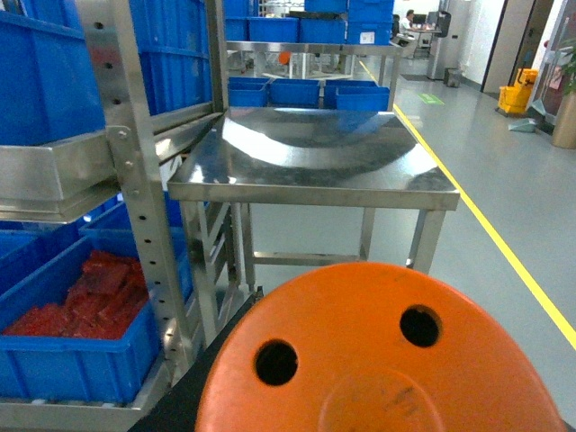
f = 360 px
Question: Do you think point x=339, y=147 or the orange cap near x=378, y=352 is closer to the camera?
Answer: The orange cap near x=378, y=352 sits closer.

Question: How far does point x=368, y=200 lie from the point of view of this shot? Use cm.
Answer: About 68.5 cm from the camera.

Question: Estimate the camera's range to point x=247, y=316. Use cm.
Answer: 8.2 cm.

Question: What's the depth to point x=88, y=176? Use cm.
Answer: 51.3 cm, roughly.

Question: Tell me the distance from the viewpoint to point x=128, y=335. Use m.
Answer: The camera is 0.712 m from point x=128, y=335.

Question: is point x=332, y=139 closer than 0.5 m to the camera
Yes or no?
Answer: no

